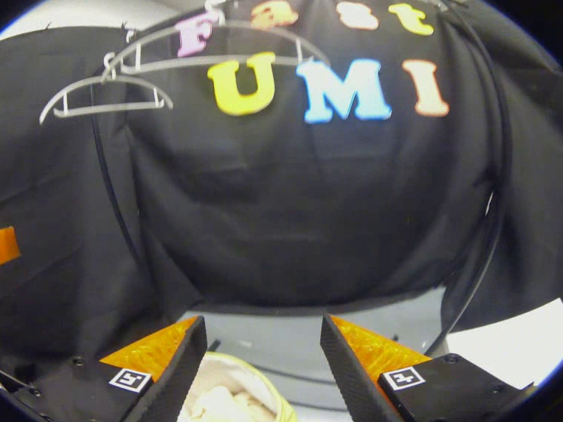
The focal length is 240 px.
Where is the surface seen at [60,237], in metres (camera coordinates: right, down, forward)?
(-0.913, 0.109, 0.650)

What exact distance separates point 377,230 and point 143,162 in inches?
47.06

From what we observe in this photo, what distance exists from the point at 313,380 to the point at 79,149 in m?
1.557

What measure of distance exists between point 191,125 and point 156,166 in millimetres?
297

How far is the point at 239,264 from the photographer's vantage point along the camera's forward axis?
1172 mm

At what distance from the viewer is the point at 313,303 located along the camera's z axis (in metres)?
1.220

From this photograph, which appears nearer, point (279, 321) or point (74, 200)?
point (74, 200)

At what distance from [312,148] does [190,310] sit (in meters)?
1.232

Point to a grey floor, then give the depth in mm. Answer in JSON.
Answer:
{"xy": [268, 341], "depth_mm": 992}

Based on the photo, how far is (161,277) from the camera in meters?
1.161

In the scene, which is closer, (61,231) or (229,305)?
(61,231)

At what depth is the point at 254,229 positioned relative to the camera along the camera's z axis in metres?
1.091

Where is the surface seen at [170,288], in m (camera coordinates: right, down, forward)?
(-0.636, 0.505, 1.193)

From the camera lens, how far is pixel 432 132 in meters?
0.794

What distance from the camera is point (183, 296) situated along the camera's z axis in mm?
1247

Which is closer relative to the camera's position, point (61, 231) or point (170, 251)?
point (61, 231)

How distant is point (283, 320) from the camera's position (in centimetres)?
113.2

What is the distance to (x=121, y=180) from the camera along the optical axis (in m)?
1.009
